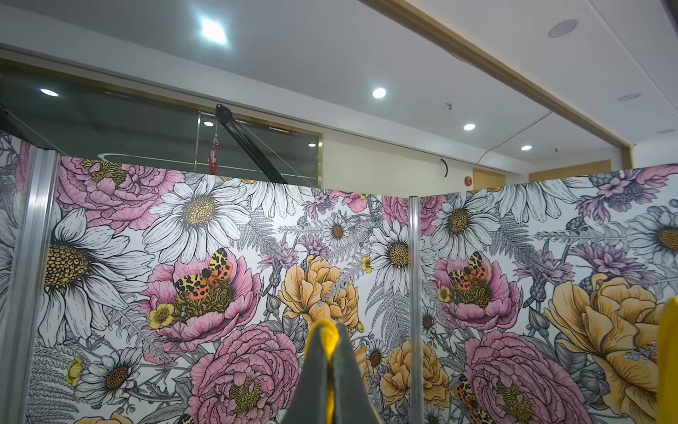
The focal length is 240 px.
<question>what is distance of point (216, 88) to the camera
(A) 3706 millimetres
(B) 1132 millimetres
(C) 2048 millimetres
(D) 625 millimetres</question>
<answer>C</answer>
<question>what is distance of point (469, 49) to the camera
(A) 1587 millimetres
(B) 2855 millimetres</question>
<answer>A</answer>
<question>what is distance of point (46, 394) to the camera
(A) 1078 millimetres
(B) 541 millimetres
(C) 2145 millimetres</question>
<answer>B</answer>
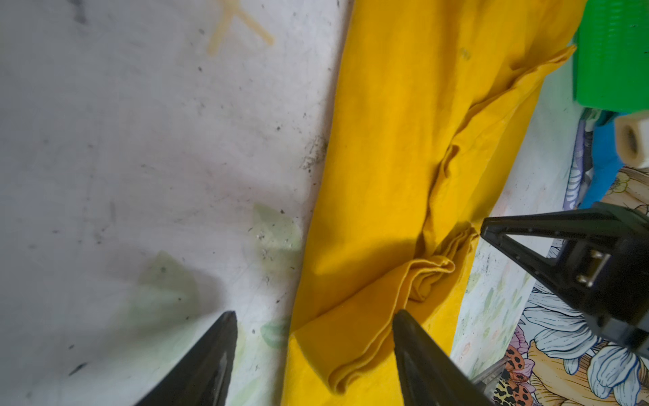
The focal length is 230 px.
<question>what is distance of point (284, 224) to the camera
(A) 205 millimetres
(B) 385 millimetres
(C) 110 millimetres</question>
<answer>C</answer>
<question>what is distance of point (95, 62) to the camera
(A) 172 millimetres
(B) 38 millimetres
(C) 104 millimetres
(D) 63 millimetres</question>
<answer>D</answer>
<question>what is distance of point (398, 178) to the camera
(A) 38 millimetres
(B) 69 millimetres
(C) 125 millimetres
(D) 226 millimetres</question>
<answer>C</answer>
